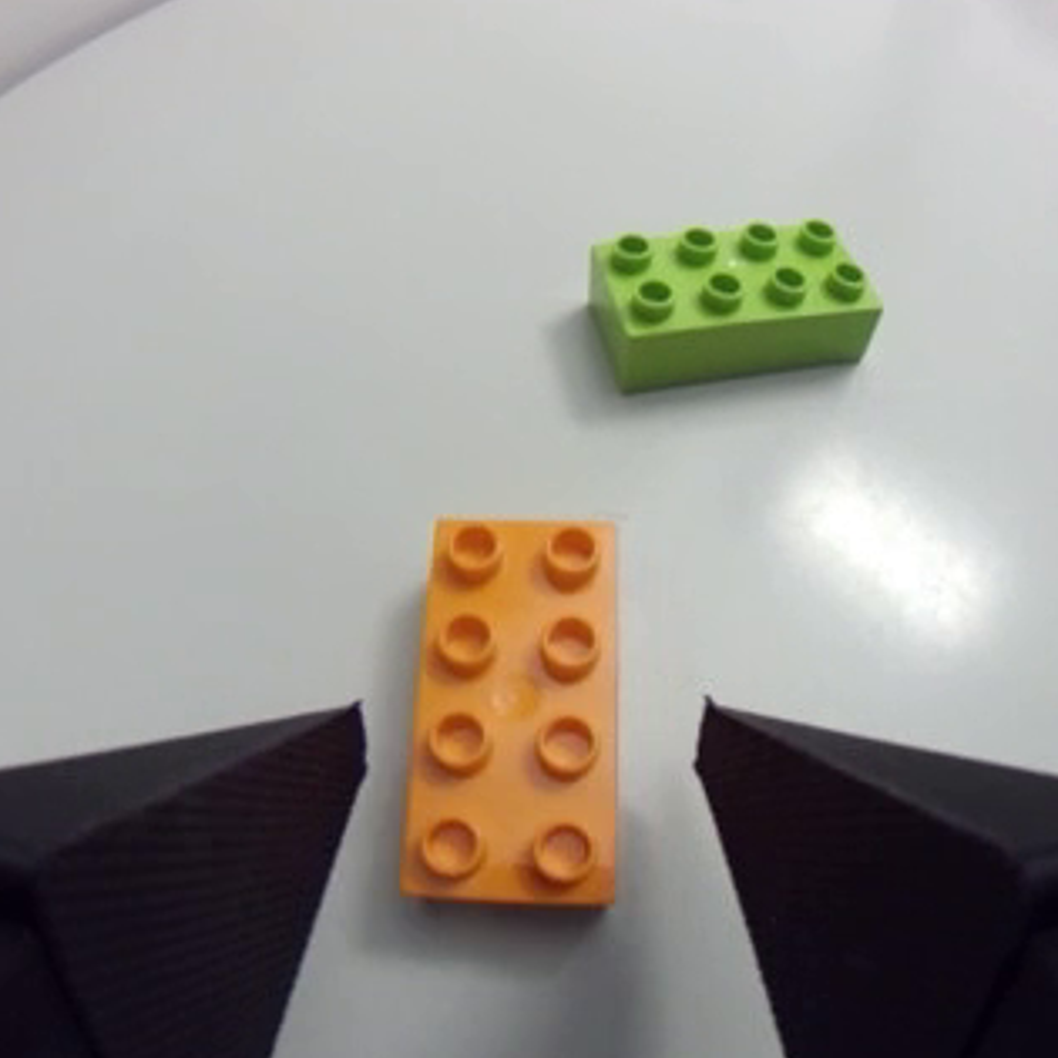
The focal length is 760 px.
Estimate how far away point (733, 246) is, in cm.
16.7
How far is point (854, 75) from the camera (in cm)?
25.6
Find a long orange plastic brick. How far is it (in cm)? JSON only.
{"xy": [512, 777], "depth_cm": 10.8}
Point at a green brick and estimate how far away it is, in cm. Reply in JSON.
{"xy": [743, 300], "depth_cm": 15.8}
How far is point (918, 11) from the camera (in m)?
0.310
